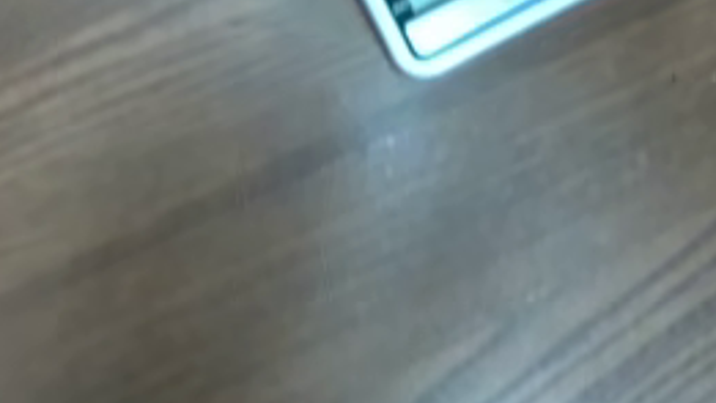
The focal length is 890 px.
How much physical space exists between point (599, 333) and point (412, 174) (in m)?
0.095

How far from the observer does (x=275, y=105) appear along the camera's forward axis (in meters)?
0.330

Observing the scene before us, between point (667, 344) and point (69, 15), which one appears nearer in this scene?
point (69, 15)

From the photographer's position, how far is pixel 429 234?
0.337 metres

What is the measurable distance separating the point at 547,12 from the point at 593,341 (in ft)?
0.416

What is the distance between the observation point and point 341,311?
33.9cm

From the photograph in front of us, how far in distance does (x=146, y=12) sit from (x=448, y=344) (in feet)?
0.544

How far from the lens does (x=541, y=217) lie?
33.9cm

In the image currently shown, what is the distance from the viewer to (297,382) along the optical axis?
341 mm

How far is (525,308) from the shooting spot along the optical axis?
34.2cm

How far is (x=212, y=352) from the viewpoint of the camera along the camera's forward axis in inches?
13.31

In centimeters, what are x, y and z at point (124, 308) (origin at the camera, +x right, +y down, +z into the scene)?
(-8.4, 3.8, 33.5)

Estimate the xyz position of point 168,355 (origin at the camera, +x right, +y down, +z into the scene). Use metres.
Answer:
(-0.068, 0.055, 0.337)

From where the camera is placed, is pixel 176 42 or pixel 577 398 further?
pixel 577 398

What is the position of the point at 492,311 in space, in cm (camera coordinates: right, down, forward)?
(5.1, 4.1, 34.1)

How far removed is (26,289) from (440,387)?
155 millimetres

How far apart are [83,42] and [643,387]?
9.72 inches

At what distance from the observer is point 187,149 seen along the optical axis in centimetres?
33.0

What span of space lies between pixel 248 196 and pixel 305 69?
5.1cm

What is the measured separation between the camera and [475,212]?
0.337 m
